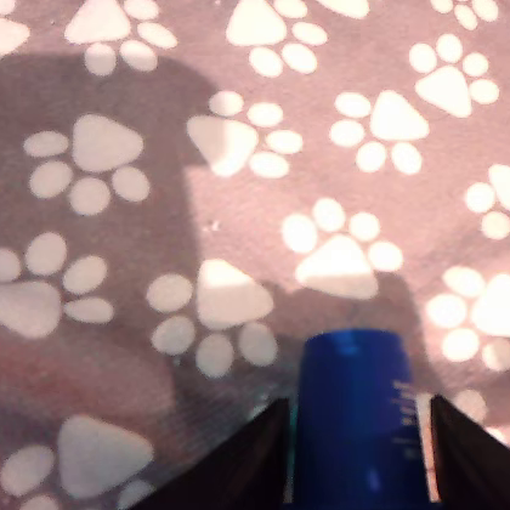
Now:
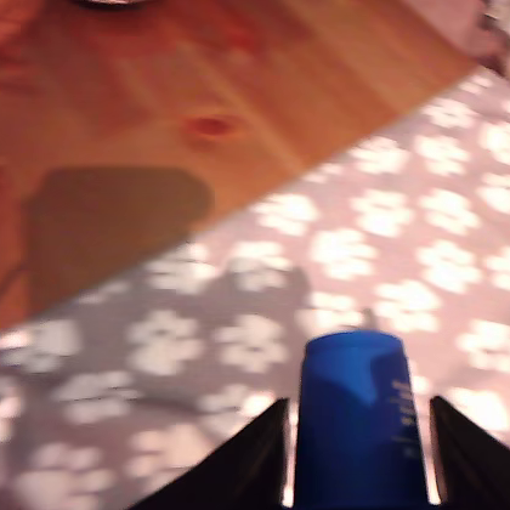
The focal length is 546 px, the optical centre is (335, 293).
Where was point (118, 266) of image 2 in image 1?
out of view
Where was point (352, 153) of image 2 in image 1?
out of view
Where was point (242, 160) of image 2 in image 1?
out of view
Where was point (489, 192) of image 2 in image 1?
out of view
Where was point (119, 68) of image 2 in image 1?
out of view
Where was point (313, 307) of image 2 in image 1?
[222, 119]
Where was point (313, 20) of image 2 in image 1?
out of view
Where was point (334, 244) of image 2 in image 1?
[266, 20]
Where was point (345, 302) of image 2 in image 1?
[278, 117]
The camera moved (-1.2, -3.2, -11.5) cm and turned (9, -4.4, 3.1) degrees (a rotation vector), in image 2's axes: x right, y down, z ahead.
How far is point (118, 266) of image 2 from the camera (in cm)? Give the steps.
In image 1: out of view, so can't triangulate
Depth ≈ 29.1 cm
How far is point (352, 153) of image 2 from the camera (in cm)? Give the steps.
In image 1: out of view, so can't triangulate
Depth ≈ 34.7 cm
